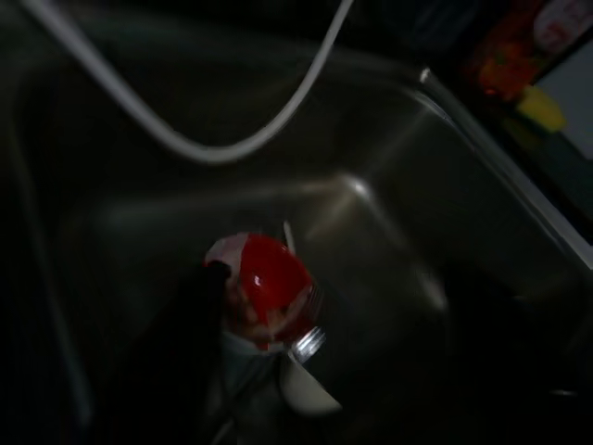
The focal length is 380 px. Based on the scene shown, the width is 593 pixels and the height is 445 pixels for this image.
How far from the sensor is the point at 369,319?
1.578ft

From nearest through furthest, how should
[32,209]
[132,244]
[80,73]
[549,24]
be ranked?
[32,209] → [80,73] → [132,244] → [549,24]

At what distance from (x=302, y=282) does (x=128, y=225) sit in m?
0.180

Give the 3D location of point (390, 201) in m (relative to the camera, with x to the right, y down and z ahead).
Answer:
(0.137, -0.030, 0.580)

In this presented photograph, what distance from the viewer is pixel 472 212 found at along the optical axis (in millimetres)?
503

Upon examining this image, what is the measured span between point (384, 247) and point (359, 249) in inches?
1.77

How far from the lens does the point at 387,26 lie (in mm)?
476

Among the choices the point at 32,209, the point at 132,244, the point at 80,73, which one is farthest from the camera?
the point at 132,244

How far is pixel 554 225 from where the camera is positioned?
17.57 inches

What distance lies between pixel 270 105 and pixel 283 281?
182 mm

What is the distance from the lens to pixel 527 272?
0.470 metres

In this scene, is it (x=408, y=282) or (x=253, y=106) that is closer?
(x=253, y=106)

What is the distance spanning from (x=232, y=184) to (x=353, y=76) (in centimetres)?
18.9

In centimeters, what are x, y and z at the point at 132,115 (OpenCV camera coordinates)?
(-12.6, -7.9, 28.2)

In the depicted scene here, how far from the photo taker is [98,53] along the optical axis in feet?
0.826

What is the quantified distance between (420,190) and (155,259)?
369 millimetres

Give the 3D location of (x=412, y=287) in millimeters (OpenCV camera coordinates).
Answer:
(164, 97, 554)

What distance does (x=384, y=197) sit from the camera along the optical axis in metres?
0.585

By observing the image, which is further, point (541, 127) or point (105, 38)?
point (541, 127)

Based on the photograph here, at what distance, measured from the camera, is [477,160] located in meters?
0.491

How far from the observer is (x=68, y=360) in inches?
5.38

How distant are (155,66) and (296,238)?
0.277 metres

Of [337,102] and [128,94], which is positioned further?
[337,102]
